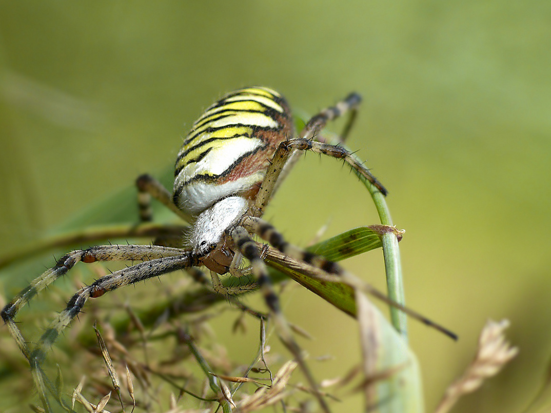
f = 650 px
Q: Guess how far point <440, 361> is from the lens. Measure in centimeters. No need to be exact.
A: 6
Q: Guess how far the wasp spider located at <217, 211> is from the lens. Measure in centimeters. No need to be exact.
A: 5
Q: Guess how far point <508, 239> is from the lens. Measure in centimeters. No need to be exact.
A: 7
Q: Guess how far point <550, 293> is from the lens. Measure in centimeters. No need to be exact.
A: 7
